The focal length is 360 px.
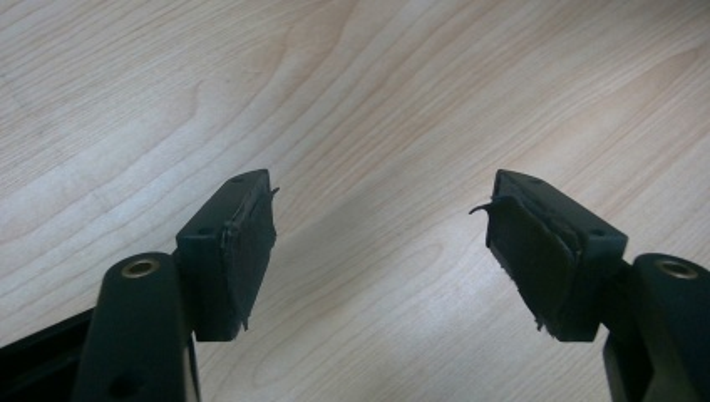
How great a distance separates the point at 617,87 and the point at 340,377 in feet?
0.683

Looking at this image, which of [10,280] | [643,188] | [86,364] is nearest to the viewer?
[86,364]

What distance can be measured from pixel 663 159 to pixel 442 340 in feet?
0.505

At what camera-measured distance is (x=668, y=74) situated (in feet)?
0.663

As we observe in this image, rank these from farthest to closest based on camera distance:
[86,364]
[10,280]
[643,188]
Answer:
[643,188], [10,280], [86,364]

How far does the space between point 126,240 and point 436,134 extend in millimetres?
152

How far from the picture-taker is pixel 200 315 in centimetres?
7.7

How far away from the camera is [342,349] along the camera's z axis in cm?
16.1

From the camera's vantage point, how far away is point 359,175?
175 mm

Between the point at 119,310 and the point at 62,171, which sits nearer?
the point at 119,310

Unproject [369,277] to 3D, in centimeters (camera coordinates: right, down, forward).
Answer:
(0.6, 3.5, 16.8)

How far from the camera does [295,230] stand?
6.61 inches

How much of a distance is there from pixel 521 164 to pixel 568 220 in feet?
0.383

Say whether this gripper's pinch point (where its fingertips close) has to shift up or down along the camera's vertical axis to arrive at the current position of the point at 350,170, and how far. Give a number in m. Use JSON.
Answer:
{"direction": "up", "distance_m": 0.022}

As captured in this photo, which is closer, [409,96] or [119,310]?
[119,310]

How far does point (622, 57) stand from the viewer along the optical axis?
0.660 ft

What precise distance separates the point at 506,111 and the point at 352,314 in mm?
129

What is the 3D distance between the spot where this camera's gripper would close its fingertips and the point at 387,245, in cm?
5.9

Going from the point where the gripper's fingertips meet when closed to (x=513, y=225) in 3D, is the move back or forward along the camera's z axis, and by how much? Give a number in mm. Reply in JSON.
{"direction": "back", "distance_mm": 18}

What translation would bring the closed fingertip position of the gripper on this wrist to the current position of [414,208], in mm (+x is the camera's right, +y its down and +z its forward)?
(19, -4, 62)

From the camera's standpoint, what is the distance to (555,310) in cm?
7.9

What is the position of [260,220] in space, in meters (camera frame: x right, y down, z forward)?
(-0.025, 0.005, 0.097)

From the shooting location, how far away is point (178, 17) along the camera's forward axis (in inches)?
7.08

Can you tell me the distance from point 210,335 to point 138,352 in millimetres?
27

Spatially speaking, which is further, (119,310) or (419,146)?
(419,146)

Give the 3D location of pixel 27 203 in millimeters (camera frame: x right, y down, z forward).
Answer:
(-144, 1, 158)

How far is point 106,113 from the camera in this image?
6.62 inches
